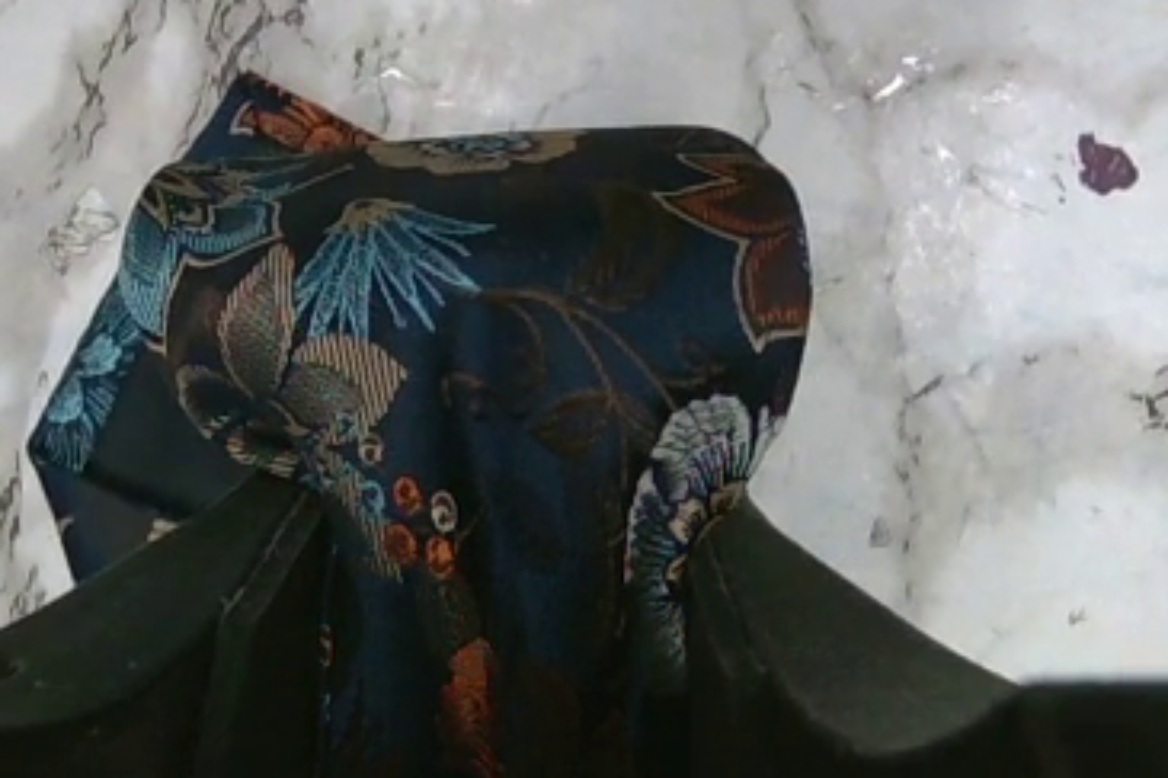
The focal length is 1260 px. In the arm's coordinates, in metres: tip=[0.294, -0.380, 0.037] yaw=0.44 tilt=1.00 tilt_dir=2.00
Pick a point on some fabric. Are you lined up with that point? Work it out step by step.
Fabric: pixel (520, 347)
Where the gripper would land if it went straight down: (519, 458)
Offset right in the image ≈ 0.002 m
Offset up in the image ≈ 0.008 m
Image right, in the arm's axes = (cos(yaw), sin(yaw)) = (cos(0.44), sin(0.44)) = (0.905, 0.426)
Image up, in the arm's axes = (-sin(yaw), cos(yaw)) = (-0.426, 0.905)
Move = offset right × image right + offset up × image up = 0.002 × (0.905, 0.426) + 0.008 × (-0.426, 0.905) = (-0.002, 0.008) m
New position = tip + move = (0.294, -0.380) + (-0.002, 0.008) = (0.292, -0.372) m
Distance to move = √((-0.002)² + 0.008²) = 0.008 m
Lined up (within 0.02 m)? 0.008 < 0.02, so yes
